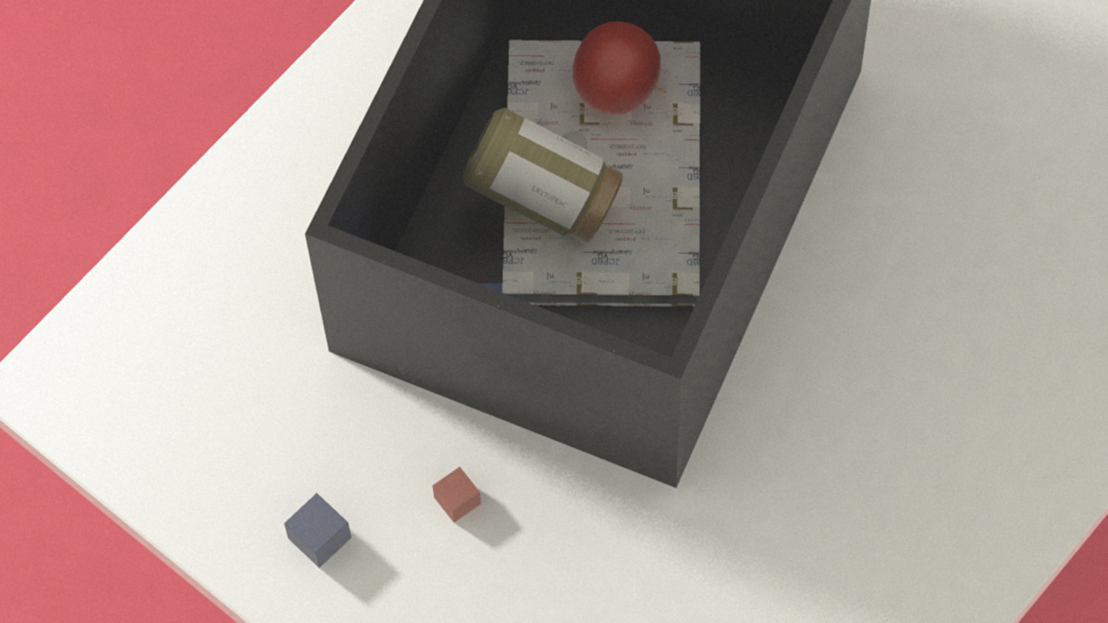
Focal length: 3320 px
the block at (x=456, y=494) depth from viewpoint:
2.57 m.
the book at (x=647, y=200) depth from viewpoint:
2.67 m.
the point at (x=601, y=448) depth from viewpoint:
2.59 m.
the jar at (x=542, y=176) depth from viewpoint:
2.60 m.
